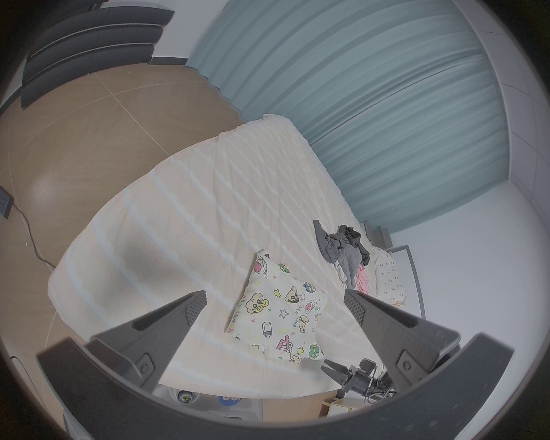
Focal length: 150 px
Tell me how far into the scene the point at (369, 257) sits, measured from the camera. Use a full sentence.
=> The range from the camera to the point at (369, 257) is 90 centimetres.
So how far away from us is the point at (157, 201) in this picture? Use a full sentence.
=> Along the camera's viewing axis, the point at (157, 201) is 24 centimetres out.
Work out how far the point at (302, 346) is from the camera's viewpoint. Use a full sentence.
=> The point at (302, 346) appears at a camera distance of 31 centimetres.
Identify whichever of the point at (241, 314) and the point at (351, 137) lies farther from the camera. Use a full sentence.
=> Of the point at (241, 314) and the point at (351, 137), the more remote from the camera is the point at (351, 137).
At what distance from the camera does the point at (298, 142) appear? Use a full sentence.
=> Measured from the camera, the point at (298, 142) is 97 centimetres away.
Tell me the distance from the camera to the point at (262, 303). Use a full sentence.
=> The point at (262, 303) has a depth from the camera of 29 centimetres.
